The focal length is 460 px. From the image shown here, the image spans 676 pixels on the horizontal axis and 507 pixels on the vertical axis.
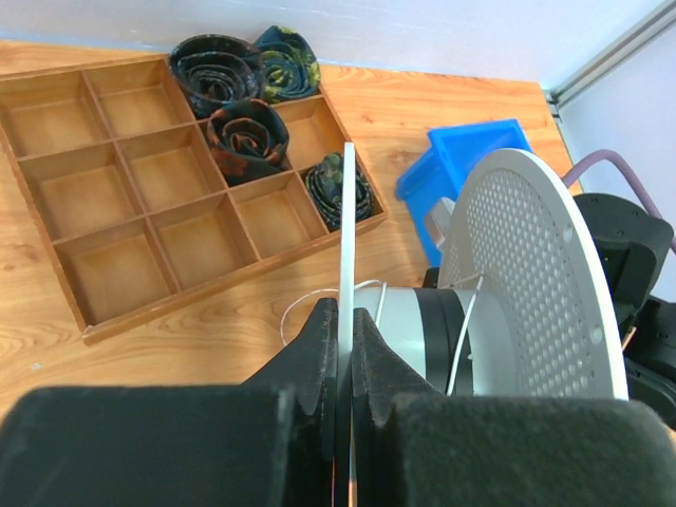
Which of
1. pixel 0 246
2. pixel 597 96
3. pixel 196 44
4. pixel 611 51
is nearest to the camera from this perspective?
pixel 0 246

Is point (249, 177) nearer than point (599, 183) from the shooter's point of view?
Yes

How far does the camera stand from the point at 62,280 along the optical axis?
15.41 inches

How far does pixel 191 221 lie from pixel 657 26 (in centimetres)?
77.6

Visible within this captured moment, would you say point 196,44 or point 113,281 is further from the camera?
point 196,44

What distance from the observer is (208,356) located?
18.26 inches

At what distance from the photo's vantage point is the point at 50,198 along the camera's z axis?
17.75 inches

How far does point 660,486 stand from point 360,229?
0.511m

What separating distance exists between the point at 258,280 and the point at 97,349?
17.0cm

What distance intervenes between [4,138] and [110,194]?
0.099 metres

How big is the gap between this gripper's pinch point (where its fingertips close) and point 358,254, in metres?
0.423

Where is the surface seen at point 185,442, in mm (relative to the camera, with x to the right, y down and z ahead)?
(-11, 13, 32)

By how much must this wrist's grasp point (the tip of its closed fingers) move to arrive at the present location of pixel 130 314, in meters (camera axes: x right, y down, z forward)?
(-0.185, 0.034, 0.254)

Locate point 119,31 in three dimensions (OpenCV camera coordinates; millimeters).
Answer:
(-247, -252, 520)

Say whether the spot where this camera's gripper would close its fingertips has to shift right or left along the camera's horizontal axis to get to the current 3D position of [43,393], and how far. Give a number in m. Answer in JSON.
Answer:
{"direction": "left", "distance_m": 0.025}

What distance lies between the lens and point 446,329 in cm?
16.4

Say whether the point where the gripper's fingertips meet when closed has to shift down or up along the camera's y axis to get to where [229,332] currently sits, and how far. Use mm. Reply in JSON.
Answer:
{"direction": "down", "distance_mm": 62}

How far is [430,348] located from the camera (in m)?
0.160

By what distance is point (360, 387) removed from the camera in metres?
0.080

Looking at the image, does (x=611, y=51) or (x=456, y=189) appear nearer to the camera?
(x=456, y=189)

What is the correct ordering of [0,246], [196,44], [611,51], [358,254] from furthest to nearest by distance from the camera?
[611,51], [358,254], [196,44], [0,246]

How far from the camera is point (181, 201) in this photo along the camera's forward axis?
501 mm

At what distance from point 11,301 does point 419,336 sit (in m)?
0.411

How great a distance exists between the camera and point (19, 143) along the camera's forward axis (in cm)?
45.6

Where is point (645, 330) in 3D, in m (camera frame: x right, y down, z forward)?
(0.218, 0.054, 0.314)

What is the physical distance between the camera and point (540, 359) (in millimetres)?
133

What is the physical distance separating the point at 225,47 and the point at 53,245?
27.6 cm
